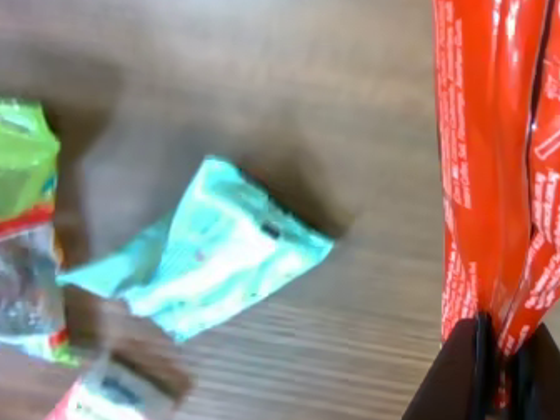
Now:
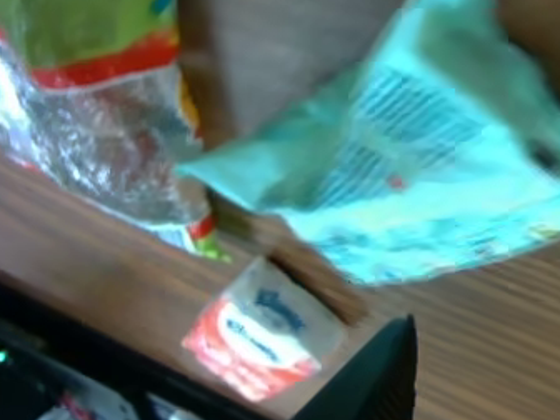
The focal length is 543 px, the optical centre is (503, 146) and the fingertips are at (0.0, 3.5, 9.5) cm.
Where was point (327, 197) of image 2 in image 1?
[160, 275]
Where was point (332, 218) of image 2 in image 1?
[163, 290]
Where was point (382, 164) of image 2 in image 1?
[191, 248]
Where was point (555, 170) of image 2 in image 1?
[281, 238]
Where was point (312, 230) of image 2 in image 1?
[150, 304]
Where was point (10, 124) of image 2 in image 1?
out of view
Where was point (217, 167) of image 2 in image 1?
[86, 274]
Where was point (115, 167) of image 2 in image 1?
out of view
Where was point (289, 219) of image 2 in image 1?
[133, 302]
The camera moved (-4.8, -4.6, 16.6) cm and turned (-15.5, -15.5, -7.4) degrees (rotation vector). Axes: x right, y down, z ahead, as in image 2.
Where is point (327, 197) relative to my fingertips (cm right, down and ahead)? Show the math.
In image 1: (160, 275)
Lens distortion: small
Without the rotation = (160, 275) rotated by (15.5, 15.5, 7.4) degrees = (340, 89)
Parallax in y = 89 - 197 = -108 px
Pixels from centre = 89 - 146 = -57 px
Depth = (focal length × move down - pixels from centre × move ahead) / parallax = (543 × (-4.6) - (-57) × 16.6) / (-108) = (-2497.8 - (-946.2)) / (-108) = -1551.6 / (-108) = 14.4 cm
Right of the camera = (x - centre x) × depth / focal length = (327 - 503) × 14.4 / 543 = -4.7 cm
Down from the camera = (y - centre y) × depth / focal length = (197 - 146) × 14.4 / 543 = 1.4 cm
Offset = (right, down, depth) - fingertips = (-4.7, 1.4, 14.4) - (0.0, 3.5, 9.5) = (-4.7, -2.1, 4.9) cm
Between the fingers? no
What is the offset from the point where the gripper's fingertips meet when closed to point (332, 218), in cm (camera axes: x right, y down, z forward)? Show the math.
In image 1: (163, 290)
Lens distortion: small
Without the rotation = (163, 290) rotated by (15.5, 15.5, 7.4) degrees = (343, 102)
Parallax in y = 102 - 218 = -116 px
Pixels from centre = 102 - 146 = -44 px
Depth = (focal length × move down - pixels from centre × move ahead) / parallax = (543 × (-4.6) - (-44) × 16.6) / (-116) = (-2497.8 - (-730.4)) / (-116) = -1767.4 / (-116) = 15.2 cm
Right of the camera = (x - centre x) × depth / focal length = (332 - 503) × 15.2 / 543 = -4.8 cm
Down from the camera = (y - centre y) × depth / focal length = (218 - 146) × 15.2 / 543 = 2.0 cm
Offset = (right, down, depth) - fingertips = (-4.8, 2.0, 15.2) - (0.0, 3.5, 9.5) = (-4.8, -1.5, 5.7) cm
Between the fingers? no
